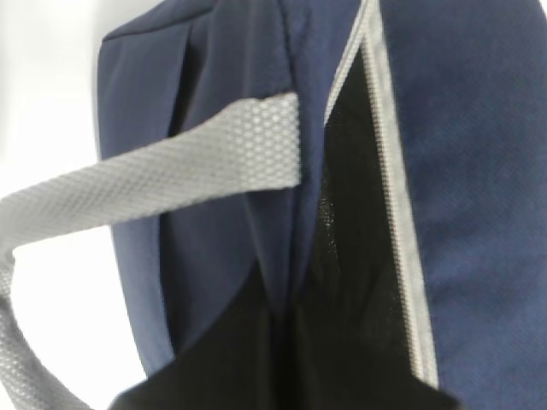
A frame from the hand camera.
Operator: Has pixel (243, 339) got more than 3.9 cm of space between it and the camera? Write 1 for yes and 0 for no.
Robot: 1
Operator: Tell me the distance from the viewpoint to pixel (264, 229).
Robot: around 10.0 cm
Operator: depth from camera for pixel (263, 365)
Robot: around 6.7 cm
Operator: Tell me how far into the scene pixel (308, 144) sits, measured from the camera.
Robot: around 9.7 cm
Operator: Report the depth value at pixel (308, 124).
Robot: around 9.6 cm
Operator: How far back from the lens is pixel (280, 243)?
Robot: around 9.8 cm
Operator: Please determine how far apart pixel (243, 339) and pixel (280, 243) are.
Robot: around 2.7 cm
